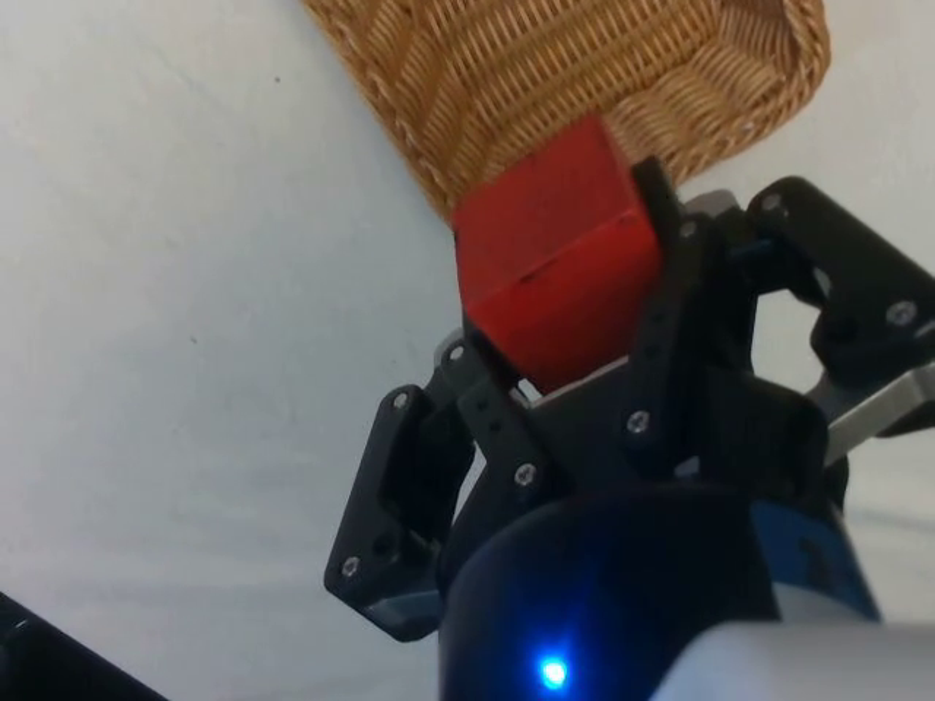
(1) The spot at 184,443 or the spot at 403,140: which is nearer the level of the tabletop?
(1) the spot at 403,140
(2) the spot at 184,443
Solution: 2
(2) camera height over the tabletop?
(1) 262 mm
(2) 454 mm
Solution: 2
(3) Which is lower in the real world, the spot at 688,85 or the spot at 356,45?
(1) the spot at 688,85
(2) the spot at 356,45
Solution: 1
